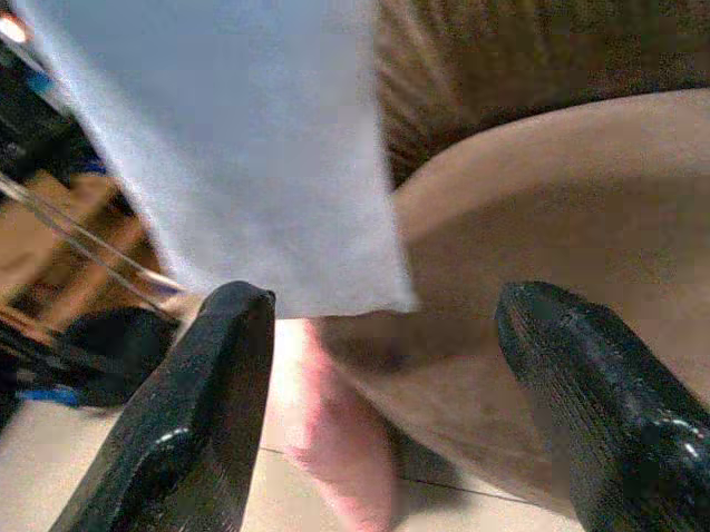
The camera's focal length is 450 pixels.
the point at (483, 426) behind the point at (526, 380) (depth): 34 cm
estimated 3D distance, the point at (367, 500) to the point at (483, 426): 33 cm
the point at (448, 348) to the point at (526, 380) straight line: 40 cm
